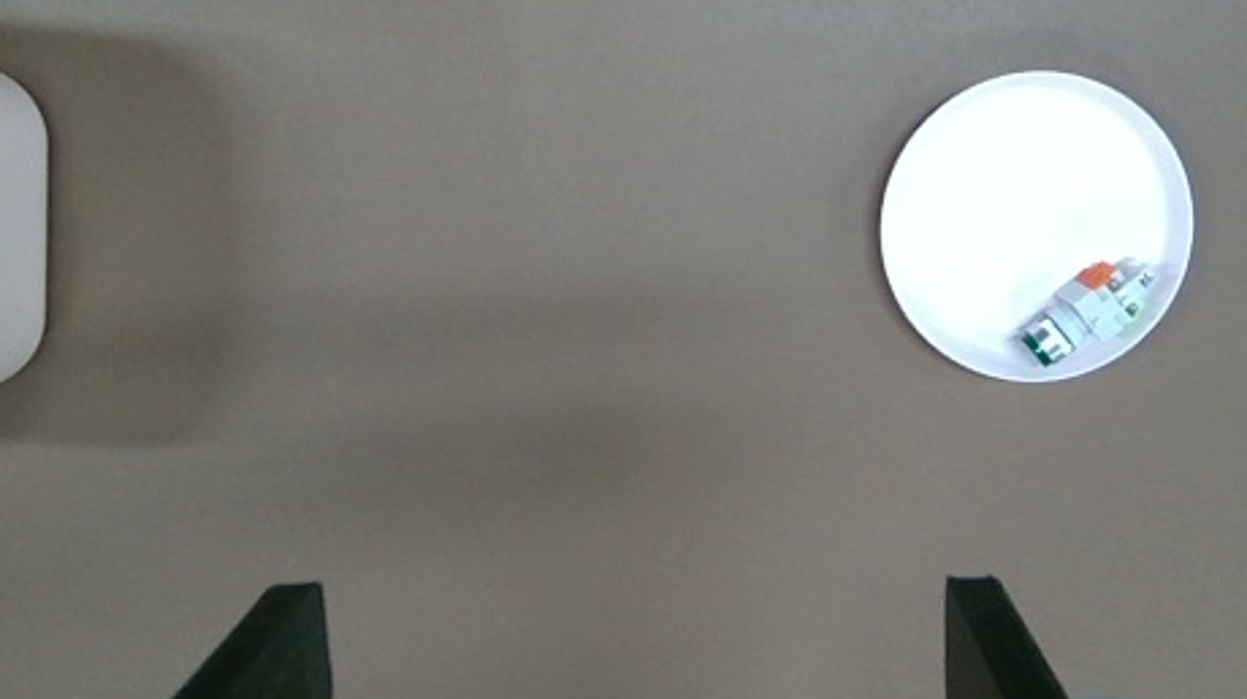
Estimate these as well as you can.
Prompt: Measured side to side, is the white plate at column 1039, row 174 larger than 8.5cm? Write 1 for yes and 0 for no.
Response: 1

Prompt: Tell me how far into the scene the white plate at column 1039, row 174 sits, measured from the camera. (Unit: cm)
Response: 62.9

